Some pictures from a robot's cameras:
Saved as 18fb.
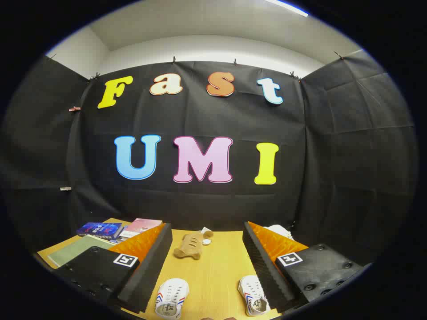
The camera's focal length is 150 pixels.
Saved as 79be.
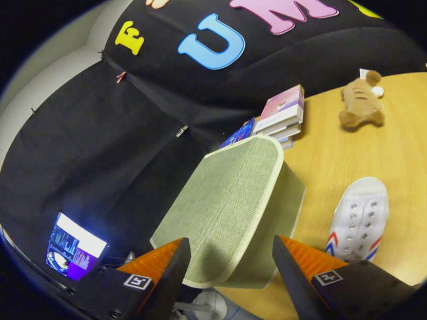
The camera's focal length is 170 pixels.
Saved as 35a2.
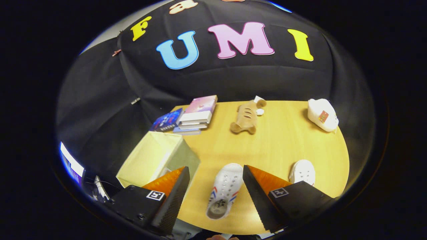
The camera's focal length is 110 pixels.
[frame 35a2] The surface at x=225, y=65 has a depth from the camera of 61.6 cm.
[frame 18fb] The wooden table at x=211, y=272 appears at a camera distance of 39.3 cm.
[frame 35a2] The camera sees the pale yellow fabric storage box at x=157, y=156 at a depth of 42.5 cm.
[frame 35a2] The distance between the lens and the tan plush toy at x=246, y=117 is 48.3 cm.
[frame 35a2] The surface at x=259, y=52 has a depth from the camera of 48.7 cm.
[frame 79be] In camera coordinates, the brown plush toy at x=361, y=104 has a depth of 26.3 cm.
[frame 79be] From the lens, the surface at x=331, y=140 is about 35.5 cm away.
